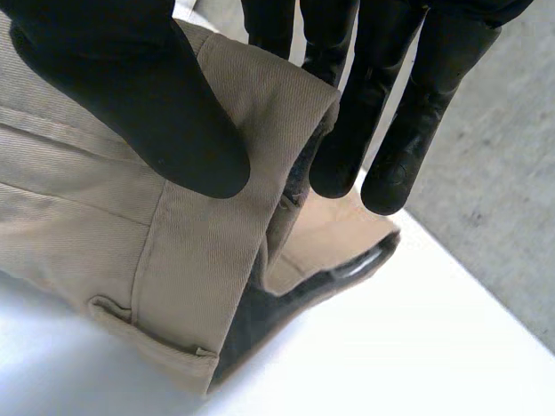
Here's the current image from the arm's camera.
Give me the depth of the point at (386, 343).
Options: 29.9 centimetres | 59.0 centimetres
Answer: 29.9 centimetres
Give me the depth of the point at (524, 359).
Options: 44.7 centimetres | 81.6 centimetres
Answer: 44.7 centimetres
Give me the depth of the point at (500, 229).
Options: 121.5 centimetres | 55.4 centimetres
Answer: 55.4 centimetres
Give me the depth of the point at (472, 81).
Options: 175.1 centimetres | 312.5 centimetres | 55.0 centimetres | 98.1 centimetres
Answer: 55.0 centimetres
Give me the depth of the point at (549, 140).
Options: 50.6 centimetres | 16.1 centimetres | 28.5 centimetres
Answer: 50.6 centimetres
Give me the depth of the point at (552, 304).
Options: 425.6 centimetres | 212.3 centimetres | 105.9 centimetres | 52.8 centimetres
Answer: 52.8 centimetres
